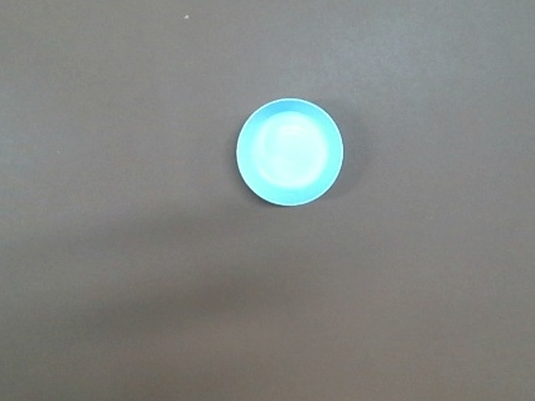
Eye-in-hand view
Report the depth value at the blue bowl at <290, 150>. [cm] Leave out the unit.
58.4
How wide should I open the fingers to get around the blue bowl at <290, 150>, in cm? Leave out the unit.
12.5
